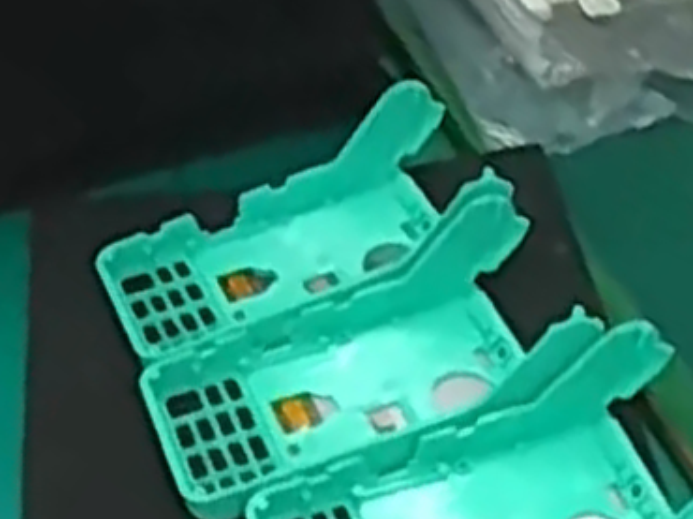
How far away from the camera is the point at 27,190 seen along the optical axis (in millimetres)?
671

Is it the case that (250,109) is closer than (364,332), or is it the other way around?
(364,332)

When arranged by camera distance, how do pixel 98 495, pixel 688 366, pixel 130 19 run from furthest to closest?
pixel 130 19, pixel 688 366, pixel 98 495

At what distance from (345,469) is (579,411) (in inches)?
3.75

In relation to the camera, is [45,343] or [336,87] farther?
[336,87]

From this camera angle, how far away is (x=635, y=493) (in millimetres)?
544

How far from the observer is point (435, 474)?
0.54 metres

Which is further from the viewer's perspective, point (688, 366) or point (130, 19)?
point (130, 19)

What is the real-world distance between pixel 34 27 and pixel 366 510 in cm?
28.2

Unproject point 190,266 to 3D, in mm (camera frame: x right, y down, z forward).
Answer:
(-69, 3, 618)

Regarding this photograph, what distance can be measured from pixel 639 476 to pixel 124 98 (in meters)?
0.30

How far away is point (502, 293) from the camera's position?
606 mm

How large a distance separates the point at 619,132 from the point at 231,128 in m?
0.20

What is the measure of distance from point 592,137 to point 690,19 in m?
0.10

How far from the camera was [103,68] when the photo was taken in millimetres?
664

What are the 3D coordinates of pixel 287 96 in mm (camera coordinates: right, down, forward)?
(-30, -83, 710)

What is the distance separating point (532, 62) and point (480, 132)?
0.05 metres

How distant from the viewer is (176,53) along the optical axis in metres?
0.68

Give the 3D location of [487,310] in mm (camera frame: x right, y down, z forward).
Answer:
(60, 22, 600)

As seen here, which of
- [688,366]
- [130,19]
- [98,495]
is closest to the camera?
[98,495]

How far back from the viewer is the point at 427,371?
0.58m

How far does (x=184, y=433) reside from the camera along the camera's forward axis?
1.833 feet

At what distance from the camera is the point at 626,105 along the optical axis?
2.341 feet
